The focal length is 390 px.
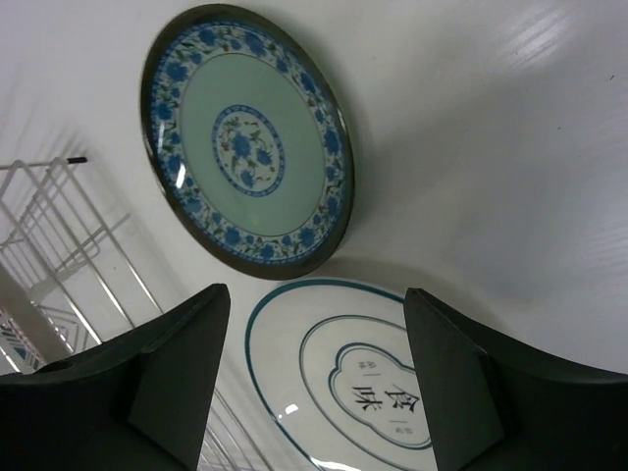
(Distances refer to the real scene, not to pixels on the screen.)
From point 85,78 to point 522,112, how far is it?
0.288m

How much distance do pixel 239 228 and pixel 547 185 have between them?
177 millimetres

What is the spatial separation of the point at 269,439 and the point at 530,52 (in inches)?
14.51

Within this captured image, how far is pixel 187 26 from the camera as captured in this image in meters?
0.191

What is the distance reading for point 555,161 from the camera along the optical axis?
0.483ft

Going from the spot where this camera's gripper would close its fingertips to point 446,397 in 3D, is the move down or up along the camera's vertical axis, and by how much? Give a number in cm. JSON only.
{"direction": "down", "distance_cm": 2.0}

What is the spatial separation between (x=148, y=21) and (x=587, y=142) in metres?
0.234

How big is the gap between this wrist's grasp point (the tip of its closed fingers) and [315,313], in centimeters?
10.8

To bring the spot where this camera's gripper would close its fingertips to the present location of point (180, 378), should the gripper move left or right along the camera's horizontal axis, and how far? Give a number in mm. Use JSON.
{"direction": "left", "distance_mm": 33}

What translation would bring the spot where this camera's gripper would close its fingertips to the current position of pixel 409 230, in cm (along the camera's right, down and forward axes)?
(4.7, -2.7, 4.4)

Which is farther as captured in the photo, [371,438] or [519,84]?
[371,438]

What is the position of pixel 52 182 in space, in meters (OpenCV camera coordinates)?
(-0.259, -0.056, 0.368)

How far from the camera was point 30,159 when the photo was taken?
37.7 centimetres

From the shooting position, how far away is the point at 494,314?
189 mm

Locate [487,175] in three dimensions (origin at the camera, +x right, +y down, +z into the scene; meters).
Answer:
(0.070, -0.028, 0.163)

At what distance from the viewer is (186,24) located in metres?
0.190

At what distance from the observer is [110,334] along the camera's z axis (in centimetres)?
46.5

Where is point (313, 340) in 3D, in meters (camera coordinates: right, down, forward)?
(-0.005, 0.069, 0.266)

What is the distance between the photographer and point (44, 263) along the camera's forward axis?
0.469 m

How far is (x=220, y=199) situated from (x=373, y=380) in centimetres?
15.6

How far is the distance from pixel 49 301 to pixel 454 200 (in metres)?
0.581

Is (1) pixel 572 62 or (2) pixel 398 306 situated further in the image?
(2) pixel 398 306

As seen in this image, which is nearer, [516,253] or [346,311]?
[516,253]

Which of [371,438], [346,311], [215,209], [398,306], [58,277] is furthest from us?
[58,277]

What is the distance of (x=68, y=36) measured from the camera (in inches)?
10.53

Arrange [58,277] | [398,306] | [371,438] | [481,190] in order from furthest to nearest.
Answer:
[58,277] → [371,438] → [398,306] → [481,190]

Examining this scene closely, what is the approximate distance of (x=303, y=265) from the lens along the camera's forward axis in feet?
0.747
